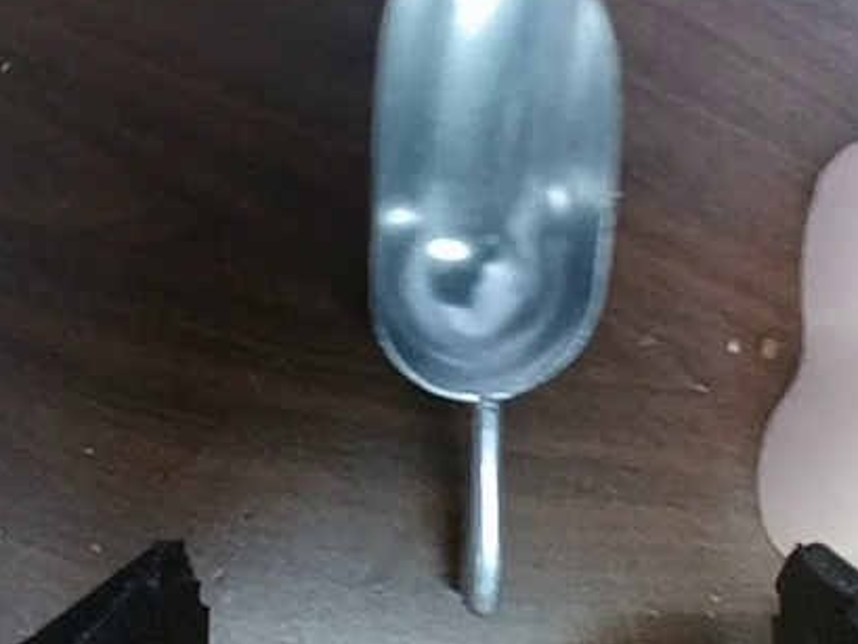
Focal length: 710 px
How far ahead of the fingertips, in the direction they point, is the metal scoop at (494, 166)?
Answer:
Something like 86 mm.
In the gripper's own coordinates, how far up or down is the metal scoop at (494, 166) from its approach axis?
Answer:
Shift 34 mm up.
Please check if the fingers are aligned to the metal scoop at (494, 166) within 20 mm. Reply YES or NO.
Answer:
NO
